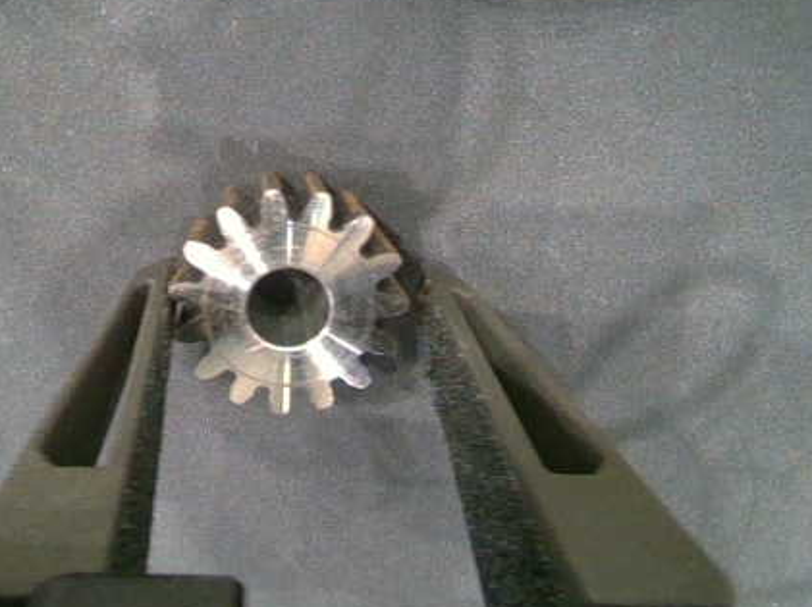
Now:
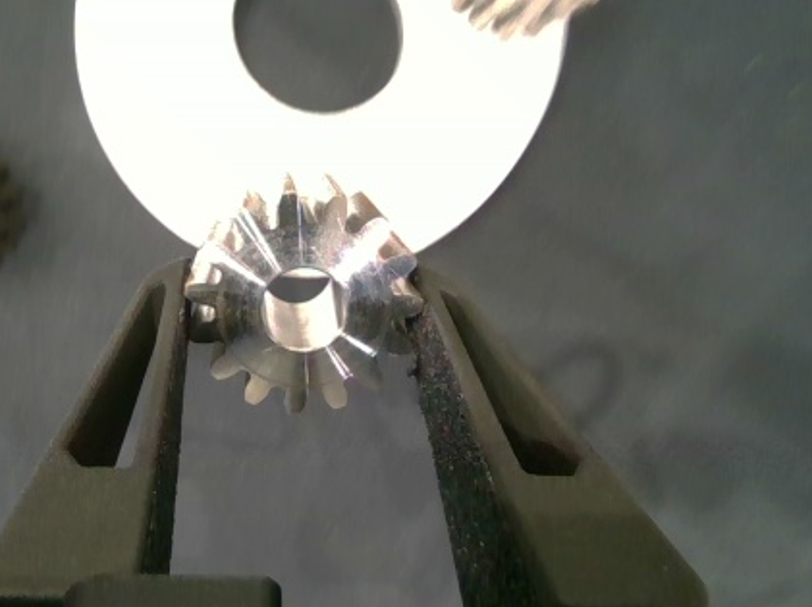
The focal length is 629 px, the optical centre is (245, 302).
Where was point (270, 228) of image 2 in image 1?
moved
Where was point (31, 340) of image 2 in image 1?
[37, 83]
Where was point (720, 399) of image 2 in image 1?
out of view
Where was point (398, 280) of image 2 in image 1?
moved
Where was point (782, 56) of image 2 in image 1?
out of view
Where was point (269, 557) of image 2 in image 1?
[368, 450]
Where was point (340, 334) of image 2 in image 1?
moved
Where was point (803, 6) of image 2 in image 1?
out of view
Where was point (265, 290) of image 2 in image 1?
moved
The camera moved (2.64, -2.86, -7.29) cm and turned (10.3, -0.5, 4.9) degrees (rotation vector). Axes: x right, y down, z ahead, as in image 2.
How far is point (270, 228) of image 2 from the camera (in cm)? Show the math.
In image 1: it moved, so can't triangulate
Estimated depth ≈ 10.8 cm
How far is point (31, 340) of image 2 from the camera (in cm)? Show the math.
In image 1: (37, 83)
Lens distortion: small
With the camera's turn undone = (37, 83) rotated by (-10.3, 0.5, -4.9) degrees = (39, 221)
Parallax in y = 221 - 340 = -119 px
Pixels from centre = 221 - 302 = -81 px
Depth = (focal length × move down - pixels from centre × move ahead) / parallax = (629 × (-2.86) - (-81) × (-7.29)) / (-119) = (-1798.94 - 590.49) / (-119) = -2389.43 / (-119) = 20.1 cm
